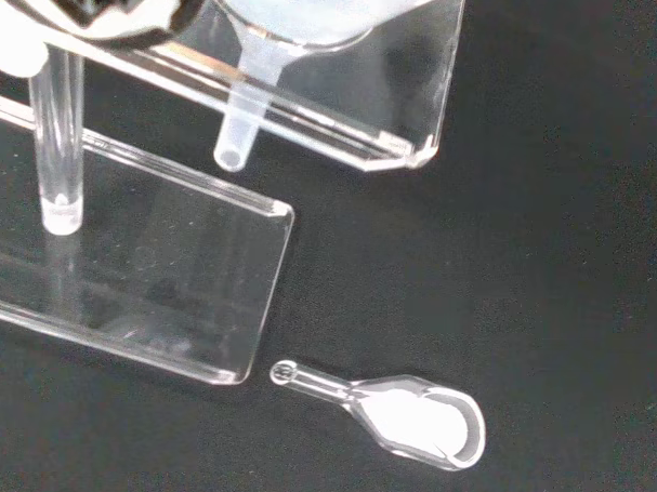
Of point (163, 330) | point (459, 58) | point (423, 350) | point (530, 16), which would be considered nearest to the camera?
point (163, 330)

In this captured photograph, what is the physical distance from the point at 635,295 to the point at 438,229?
0.13 metres

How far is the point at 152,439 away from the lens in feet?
0.91

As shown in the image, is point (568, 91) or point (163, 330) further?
point (568, 91)

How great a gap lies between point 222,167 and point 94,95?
0.07 metres

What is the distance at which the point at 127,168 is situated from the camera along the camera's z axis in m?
0.32

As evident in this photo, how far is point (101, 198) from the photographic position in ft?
1.02

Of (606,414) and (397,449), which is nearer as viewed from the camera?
(397,449)

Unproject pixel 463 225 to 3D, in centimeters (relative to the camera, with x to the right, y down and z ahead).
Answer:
(7.8, -1.2, 37.9)

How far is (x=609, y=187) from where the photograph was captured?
17.01 inches

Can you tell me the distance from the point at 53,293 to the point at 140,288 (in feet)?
0.12

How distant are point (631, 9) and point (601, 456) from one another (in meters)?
0.36

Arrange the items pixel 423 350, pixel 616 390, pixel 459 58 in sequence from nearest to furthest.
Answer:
pixel 423 350 < pixel 616 390 < pixel 459 58

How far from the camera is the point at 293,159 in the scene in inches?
14.09

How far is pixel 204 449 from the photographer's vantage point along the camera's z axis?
0.28 m

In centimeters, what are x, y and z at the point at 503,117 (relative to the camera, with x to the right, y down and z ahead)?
(11.3, -8.3, 42.5)

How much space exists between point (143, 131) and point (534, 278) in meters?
0.23

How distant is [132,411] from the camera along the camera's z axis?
280 mm

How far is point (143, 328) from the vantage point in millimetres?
295

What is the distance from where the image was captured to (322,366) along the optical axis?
31.6 centimetres

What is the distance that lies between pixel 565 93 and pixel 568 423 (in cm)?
22.7

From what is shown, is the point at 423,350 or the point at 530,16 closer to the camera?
the point at 423,350

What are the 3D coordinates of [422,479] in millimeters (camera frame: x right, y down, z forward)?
(44, 110, 311)
